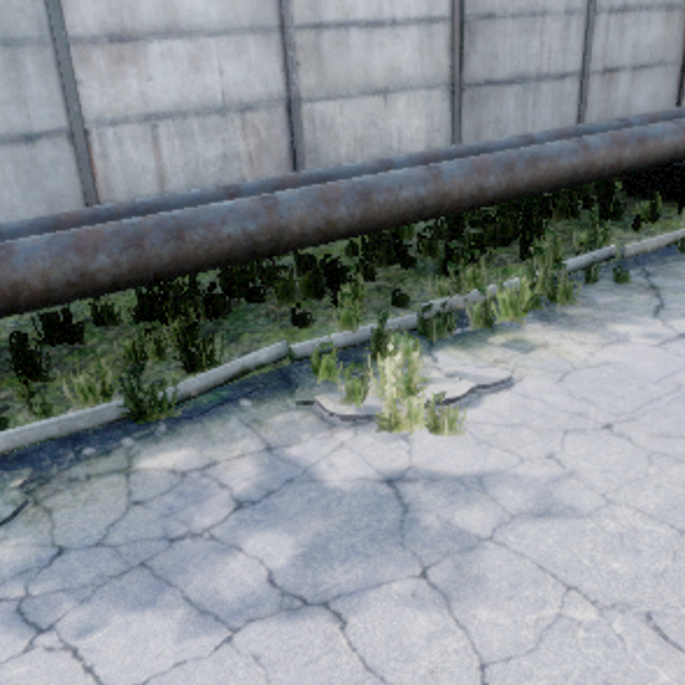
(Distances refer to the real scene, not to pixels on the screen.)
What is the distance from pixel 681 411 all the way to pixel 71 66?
7.15 m

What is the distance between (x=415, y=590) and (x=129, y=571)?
5.05ft

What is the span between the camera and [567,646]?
129 inches

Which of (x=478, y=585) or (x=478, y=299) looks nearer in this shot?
(x=478, y=585)

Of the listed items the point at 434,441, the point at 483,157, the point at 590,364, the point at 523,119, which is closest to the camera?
the point at 434,441

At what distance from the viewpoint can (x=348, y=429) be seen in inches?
209

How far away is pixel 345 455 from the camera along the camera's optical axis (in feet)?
16.3

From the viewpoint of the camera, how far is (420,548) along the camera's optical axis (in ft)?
13.1

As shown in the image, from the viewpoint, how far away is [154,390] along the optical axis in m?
5.56

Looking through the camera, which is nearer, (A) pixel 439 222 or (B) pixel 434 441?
(B) pixel 434 441

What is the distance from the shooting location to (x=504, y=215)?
961 cm

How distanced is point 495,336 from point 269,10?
5.46 m

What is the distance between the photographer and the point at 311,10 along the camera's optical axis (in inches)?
390

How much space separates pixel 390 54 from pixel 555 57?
133 inches

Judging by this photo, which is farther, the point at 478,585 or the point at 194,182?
the point at 194,182

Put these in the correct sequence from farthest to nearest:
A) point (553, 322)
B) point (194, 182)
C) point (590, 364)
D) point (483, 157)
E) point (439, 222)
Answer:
point (439, 222)
point (194, 182)
point (483, 157)
point (553, 322)
point (590, 364)

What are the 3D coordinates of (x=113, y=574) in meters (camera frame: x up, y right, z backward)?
(-1.25, -1.23, -3.94)

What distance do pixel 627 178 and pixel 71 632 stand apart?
37.0 ft

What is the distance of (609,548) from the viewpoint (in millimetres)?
3894

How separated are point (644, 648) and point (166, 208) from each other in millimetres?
5748

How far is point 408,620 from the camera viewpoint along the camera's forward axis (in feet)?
11.4

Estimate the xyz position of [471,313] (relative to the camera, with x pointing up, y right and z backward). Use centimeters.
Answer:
(27, 123, -715)

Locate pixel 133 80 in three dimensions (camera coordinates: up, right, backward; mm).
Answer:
(3057, -2448, -8822)
